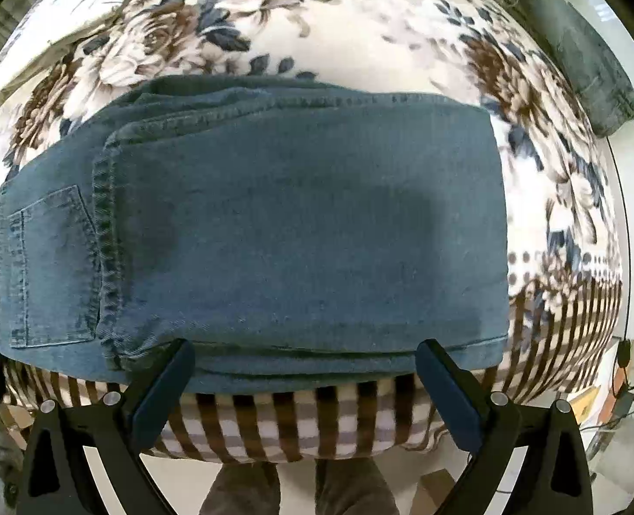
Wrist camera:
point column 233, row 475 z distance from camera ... 37.7 cm.
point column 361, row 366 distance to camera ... 15.7 cm.
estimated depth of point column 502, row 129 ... 20.2 cm.
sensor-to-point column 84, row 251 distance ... 15.0 cm.
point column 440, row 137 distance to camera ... 16.6 cm.
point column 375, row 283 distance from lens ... 16.6 cm.
